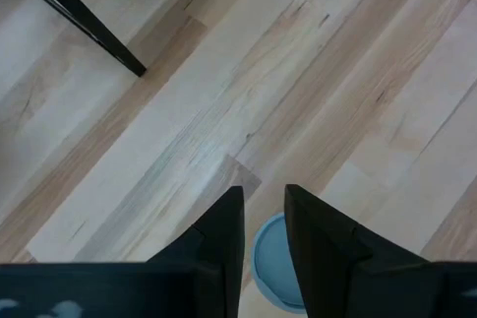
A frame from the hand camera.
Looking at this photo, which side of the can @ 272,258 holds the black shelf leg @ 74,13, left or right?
left

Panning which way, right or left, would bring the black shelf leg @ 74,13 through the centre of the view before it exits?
left

